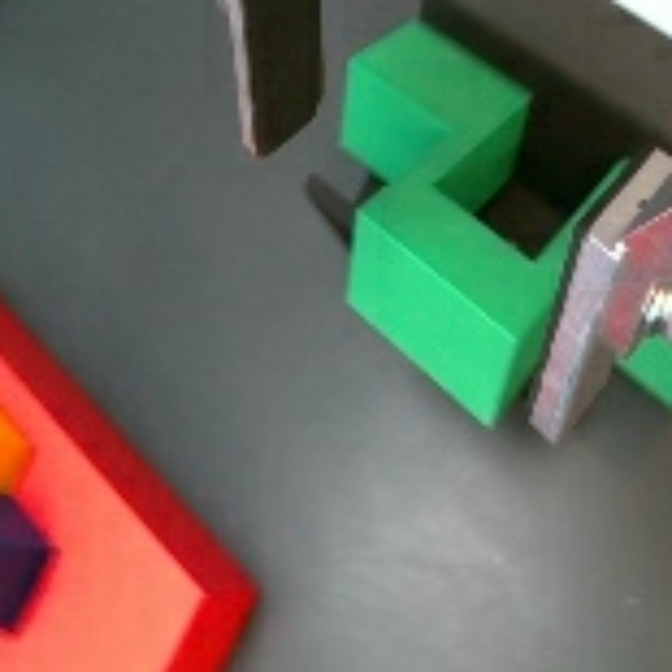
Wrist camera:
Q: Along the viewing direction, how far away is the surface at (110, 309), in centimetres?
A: 36.2 cm
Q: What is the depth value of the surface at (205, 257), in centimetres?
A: 34.8 cm
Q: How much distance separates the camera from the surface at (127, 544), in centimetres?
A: 27.1 cm
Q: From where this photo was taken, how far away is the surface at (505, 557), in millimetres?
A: 274 mm
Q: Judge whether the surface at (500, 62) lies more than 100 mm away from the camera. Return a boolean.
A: true
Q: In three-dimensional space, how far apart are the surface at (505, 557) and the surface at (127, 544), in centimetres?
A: 15.3 cm
